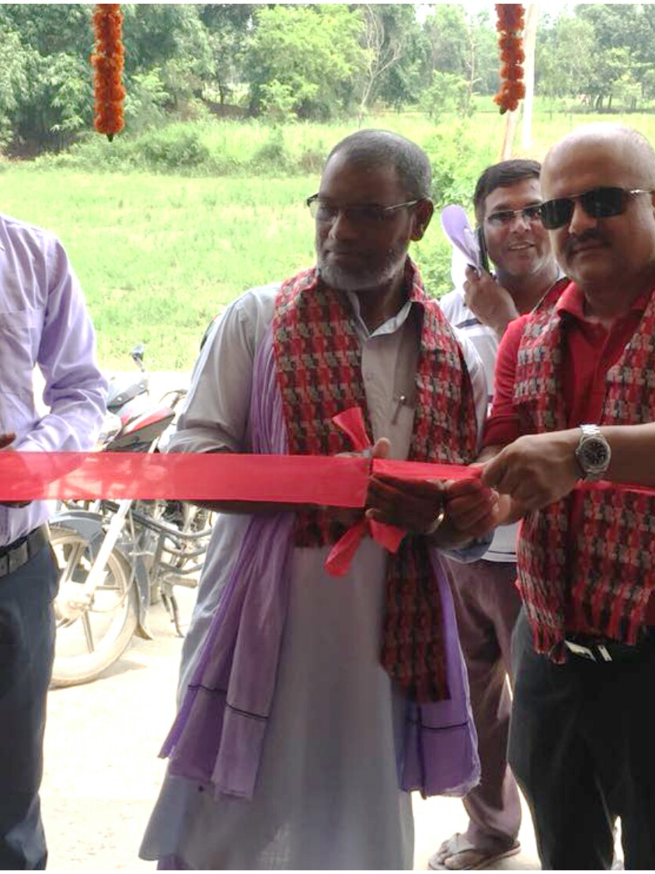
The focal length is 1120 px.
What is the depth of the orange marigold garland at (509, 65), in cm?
255.7
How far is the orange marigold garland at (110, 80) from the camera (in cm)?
245.1
